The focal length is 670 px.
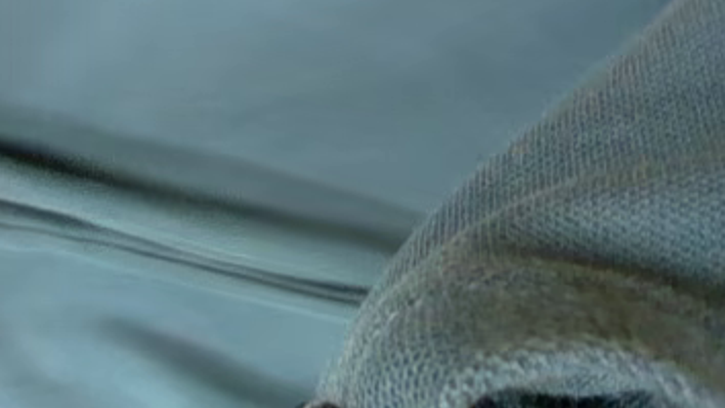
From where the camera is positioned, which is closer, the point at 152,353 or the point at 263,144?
the point at 263,144

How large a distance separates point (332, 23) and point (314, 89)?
21 mm

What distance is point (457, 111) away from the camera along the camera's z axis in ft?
0.641

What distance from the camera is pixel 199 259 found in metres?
0.236

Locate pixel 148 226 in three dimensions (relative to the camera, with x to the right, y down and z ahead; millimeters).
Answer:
(-75, 8, 235)

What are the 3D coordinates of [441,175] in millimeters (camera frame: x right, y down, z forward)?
(24, -9, 203)

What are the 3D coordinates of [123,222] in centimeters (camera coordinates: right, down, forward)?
(-8.4, 0.6, 23.6)

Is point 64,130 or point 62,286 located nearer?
point 64,130

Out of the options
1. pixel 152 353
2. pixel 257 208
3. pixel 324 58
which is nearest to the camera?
pixel 324 58

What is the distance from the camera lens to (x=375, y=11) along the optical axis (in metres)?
0.193

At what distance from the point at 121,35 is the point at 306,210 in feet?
0.273

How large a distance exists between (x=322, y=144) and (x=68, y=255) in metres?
0.112

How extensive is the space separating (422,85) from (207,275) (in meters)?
0.103

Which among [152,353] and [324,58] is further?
[152,353]

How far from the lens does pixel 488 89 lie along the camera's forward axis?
191 mm

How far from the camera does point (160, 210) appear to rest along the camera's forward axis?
23.1cm

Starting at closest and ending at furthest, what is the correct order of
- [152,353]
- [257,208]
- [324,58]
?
[324,58] → [257,208] → [152,353]

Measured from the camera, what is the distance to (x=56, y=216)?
0.805 ft

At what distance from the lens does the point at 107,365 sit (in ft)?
0.863

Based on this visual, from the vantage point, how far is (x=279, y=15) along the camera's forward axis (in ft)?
0.661

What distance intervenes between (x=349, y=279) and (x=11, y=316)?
0.143m

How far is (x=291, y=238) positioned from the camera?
22.3 cm

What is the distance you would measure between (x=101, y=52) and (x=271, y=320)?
0.355ft
